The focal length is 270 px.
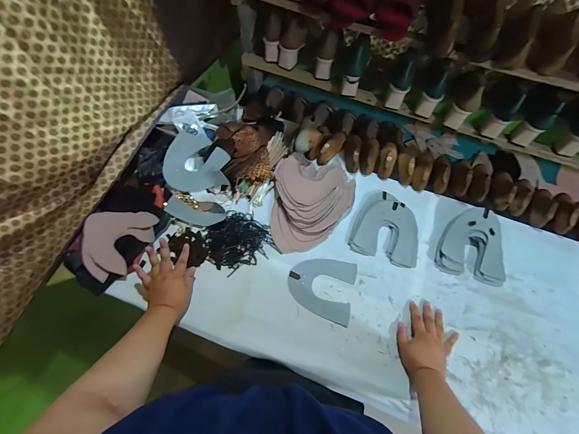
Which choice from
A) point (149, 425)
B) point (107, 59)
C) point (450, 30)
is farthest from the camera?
point (107, 59)

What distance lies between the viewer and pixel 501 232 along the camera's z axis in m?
0.701

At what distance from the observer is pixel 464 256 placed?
706 mm

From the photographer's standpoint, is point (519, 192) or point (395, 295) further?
point (519, 192)

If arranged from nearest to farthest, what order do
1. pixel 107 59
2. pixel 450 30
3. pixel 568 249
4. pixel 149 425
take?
pixel 149 425
pixel 450 30
pixel 107 59
pixel 568 249

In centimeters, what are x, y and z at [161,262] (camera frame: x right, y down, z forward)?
(-29.0, 10.3, 61.1)

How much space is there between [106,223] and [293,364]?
0.576 metres

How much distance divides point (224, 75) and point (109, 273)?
3.182 feet

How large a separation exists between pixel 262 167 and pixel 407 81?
0.461 metres

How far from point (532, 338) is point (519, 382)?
0.383 ft

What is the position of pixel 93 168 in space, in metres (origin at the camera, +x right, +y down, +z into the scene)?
(-0.544, -0.134, 0.749)

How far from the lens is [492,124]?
0.732 metres

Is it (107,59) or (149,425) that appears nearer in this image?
(149,425)

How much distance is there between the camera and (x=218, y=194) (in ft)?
2.534

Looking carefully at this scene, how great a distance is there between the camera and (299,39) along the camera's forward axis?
812 mm

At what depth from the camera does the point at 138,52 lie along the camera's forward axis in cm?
71.8

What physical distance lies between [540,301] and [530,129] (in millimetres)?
447

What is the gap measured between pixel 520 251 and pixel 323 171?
1.825 ft

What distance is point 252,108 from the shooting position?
92.7 cm

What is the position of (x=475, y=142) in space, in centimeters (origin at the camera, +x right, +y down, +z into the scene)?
(73.7, -29.7, 107.5)

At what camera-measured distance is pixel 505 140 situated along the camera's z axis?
771 millimetres

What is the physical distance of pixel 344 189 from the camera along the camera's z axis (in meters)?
0.755

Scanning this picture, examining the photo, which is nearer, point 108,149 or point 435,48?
point 435,48
